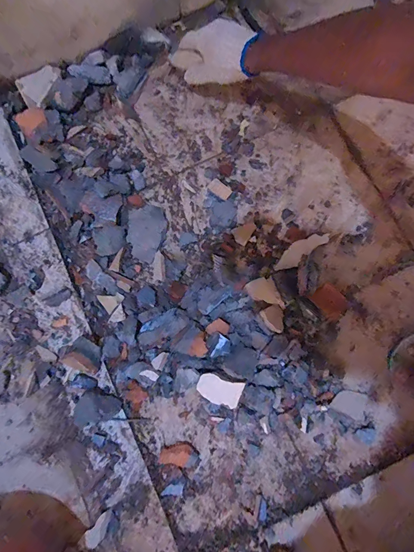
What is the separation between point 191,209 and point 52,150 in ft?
0.888

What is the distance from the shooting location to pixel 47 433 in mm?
519

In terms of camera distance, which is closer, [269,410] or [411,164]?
[269,410]

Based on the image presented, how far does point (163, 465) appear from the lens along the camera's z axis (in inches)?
20.07

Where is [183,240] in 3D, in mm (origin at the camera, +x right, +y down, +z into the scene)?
(-42, -64, 578)

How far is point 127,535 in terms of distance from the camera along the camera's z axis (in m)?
0.488

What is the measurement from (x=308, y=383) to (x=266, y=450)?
0.126 m

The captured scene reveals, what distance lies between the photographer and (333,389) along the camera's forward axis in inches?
20.32

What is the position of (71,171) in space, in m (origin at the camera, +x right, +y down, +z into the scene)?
(-0.245, -0.189, 0.580)

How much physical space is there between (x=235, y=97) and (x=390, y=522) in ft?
2.453

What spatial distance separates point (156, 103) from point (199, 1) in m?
0.198

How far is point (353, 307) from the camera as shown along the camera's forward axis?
0.541 meters

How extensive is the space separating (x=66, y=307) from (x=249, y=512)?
0.438 metres

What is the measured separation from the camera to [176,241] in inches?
22.77

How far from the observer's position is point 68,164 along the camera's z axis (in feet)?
1.907

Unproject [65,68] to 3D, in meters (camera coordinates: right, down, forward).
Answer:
(-0.264, -0.389, 0.602)

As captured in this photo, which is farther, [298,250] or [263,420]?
[298,250]

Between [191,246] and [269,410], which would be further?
[191,246]

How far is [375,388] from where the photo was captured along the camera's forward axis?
0.521 metres

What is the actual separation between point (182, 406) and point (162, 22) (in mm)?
702

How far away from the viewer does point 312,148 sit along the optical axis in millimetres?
594
